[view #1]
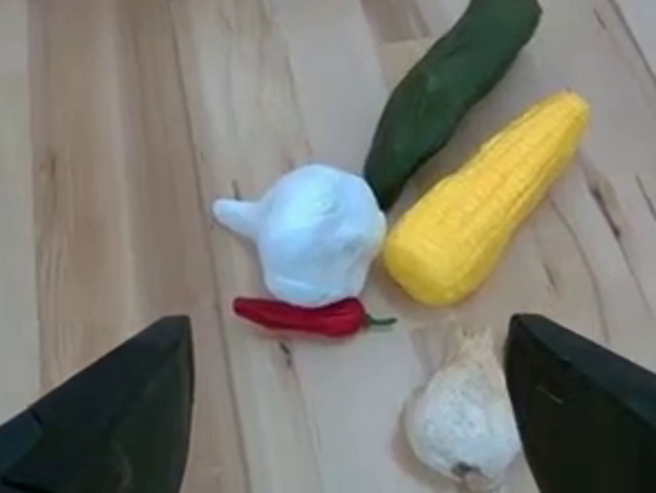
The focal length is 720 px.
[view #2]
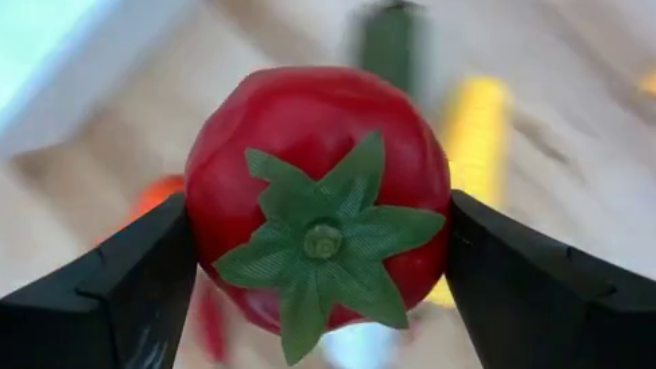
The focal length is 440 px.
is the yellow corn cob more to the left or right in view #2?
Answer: right
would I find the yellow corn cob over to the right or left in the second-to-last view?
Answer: right
